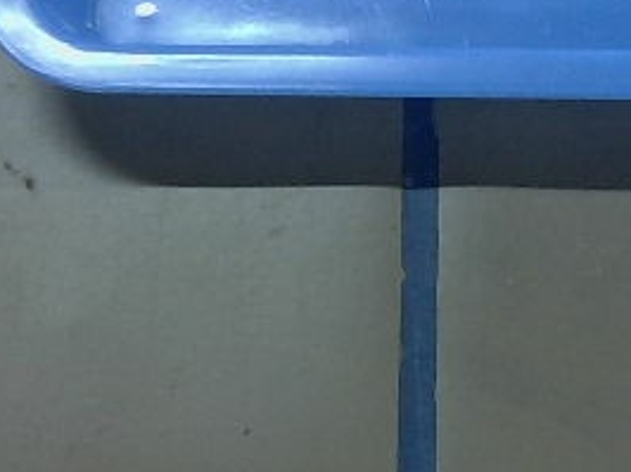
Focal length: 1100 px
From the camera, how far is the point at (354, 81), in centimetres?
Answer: 28.5 cm.
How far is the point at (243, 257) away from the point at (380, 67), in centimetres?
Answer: 6.6 cm.
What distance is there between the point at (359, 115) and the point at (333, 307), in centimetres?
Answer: 5.8 cm.
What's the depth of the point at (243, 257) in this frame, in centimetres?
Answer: 30.9 cm.
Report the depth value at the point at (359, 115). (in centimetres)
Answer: 31.9 cm.
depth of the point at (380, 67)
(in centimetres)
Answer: 28.6 cm.
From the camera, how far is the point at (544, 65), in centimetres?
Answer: 28.3 cm.
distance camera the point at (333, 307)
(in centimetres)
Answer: 30.3 cm.
